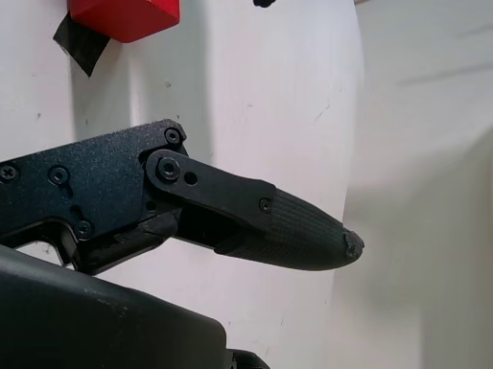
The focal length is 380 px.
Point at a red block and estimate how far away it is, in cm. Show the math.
Pixel: (128, 21)
Opposite edges: (76, 21), (178, 21)
Span in the image = 178 - 76 = 102 px
Real span: about 6.2 cm
Distance = focal length * real span / span in the image = 380 * 6.2 / 102 = 23.1 cm
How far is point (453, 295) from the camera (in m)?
0.705
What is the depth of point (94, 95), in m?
0.238
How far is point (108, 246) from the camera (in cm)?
8.4
